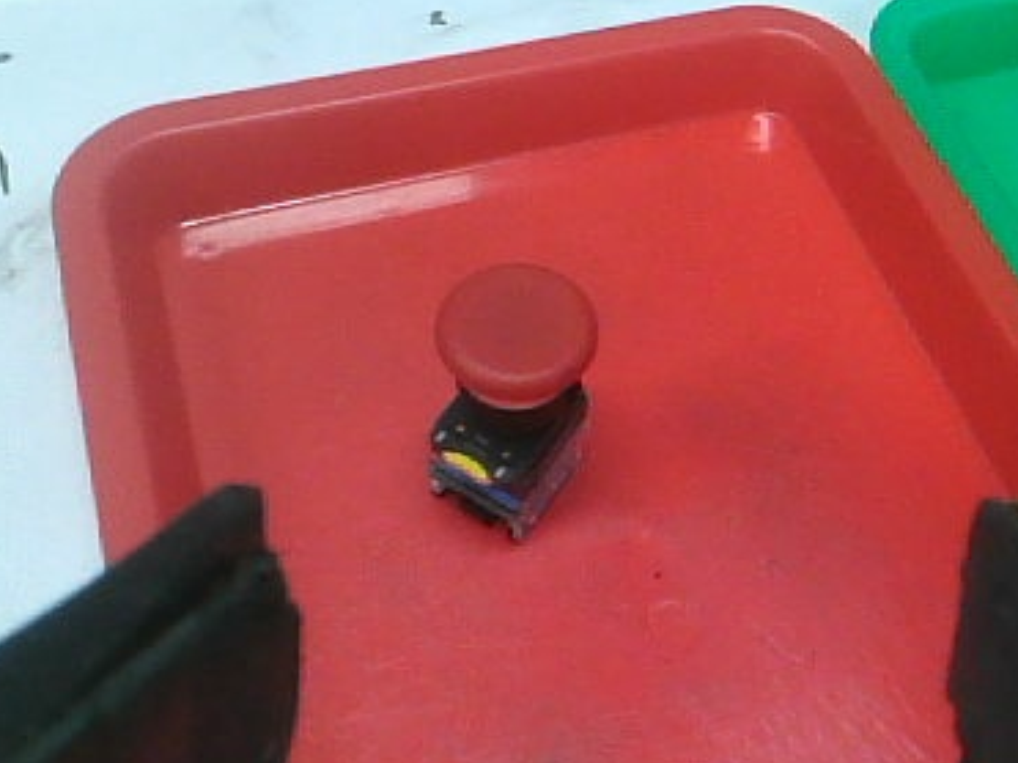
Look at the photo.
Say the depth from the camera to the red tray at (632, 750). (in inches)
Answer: The depth is 13.0 inches.
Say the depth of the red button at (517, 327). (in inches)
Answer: The depth is 12.5 inches.
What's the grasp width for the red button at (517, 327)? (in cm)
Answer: Just about 3.7 centimeters.
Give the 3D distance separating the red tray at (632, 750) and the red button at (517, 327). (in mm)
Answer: Around 109 millimeters.
